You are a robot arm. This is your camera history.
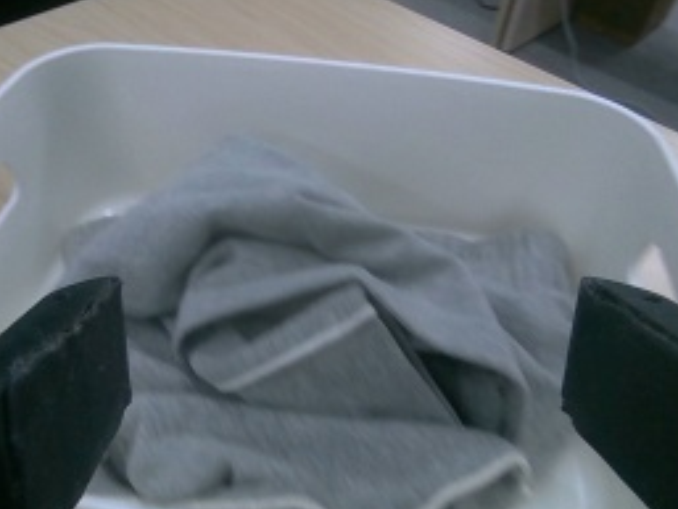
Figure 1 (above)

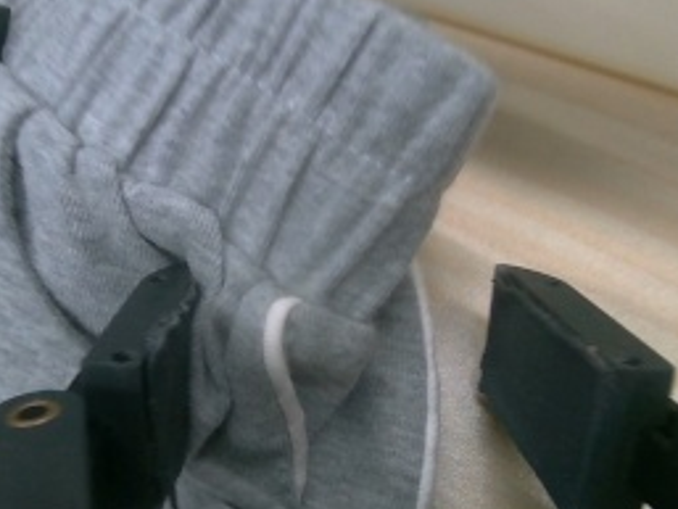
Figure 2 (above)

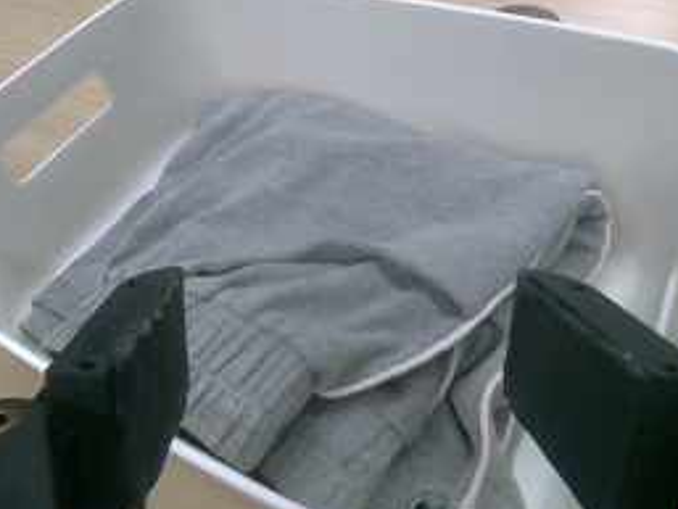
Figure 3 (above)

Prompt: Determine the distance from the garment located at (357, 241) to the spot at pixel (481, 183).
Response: approx 0.067 meters

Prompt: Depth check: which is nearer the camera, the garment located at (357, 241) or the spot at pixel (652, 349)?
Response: The spot at pixel (652, 349), it seems.

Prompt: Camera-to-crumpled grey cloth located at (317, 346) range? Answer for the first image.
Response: It's about 0.210 meters away.

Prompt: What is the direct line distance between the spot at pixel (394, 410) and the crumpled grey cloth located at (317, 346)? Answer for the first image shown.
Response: approx 0.040 meters

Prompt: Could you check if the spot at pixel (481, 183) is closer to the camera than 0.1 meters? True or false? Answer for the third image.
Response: false

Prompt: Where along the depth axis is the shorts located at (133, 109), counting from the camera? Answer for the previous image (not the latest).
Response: Depth: 0.103 meters.

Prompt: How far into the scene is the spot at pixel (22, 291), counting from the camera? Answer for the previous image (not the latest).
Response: I'd say 0.103 meters.

